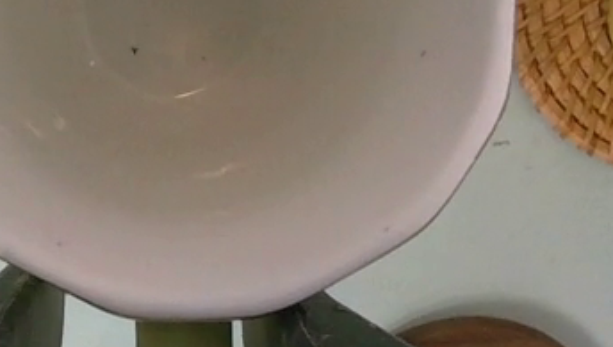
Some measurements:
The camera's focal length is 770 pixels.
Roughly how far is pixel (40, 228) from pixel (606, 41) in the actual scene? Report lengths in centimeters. 18.2
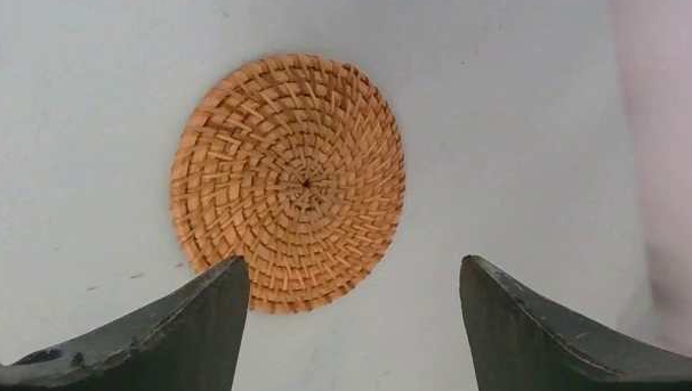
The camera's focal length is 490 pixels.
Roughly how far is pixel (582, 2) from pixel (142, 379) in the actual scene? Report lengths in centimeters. 31.5
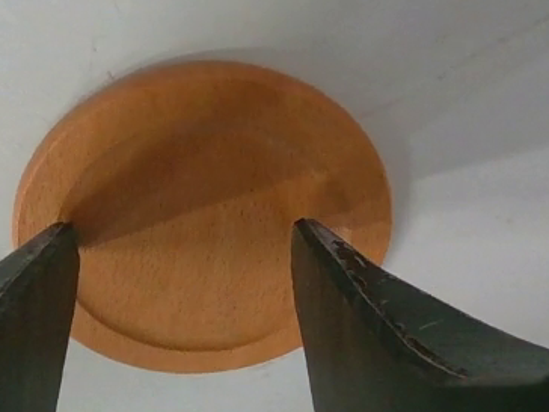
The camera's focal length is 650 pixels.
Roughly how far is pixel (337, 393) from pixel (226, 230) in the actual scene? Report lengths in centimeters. 5.6
